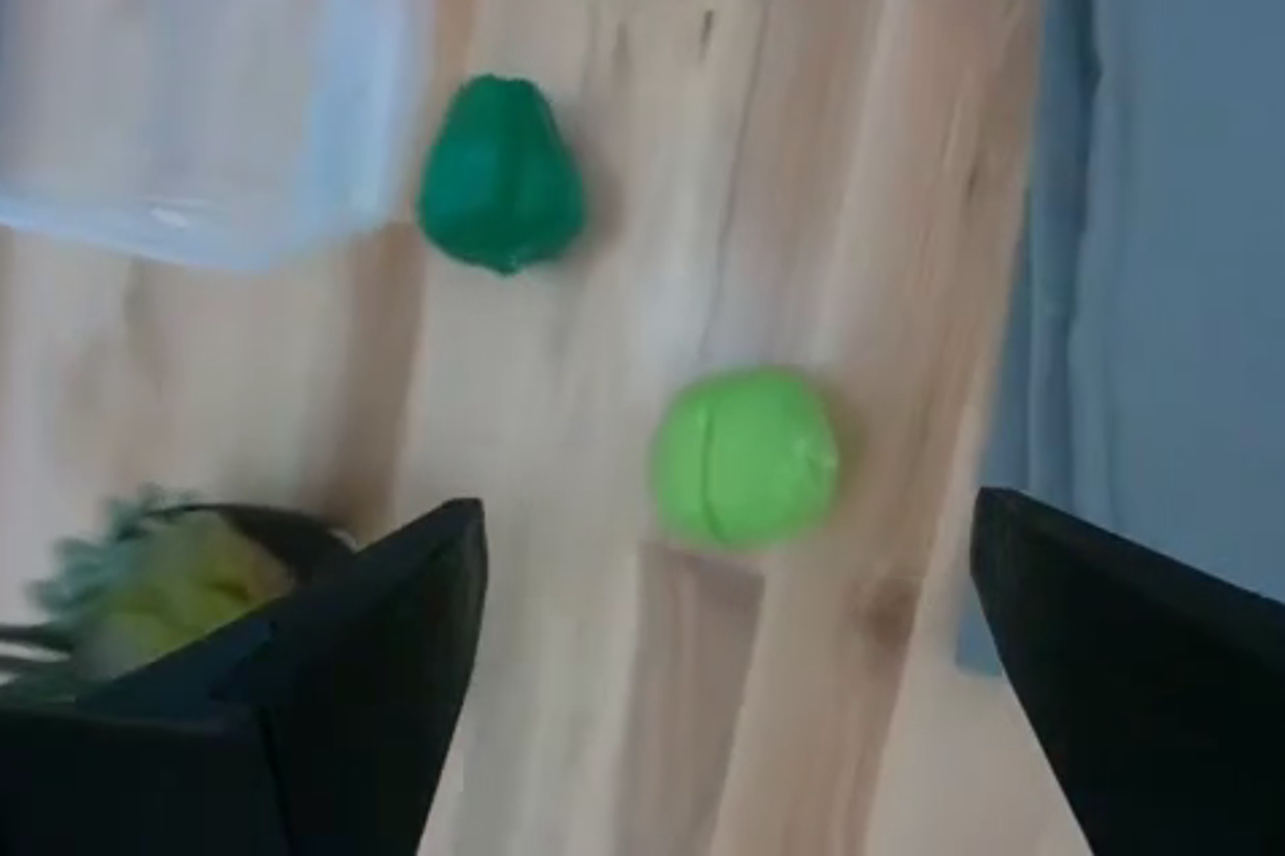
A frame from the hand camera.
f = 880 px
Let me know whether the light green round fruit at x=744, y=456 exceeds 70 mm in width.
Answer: no
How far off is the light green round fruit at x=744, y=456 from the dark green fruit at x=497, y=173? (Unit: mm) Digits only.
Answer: 101
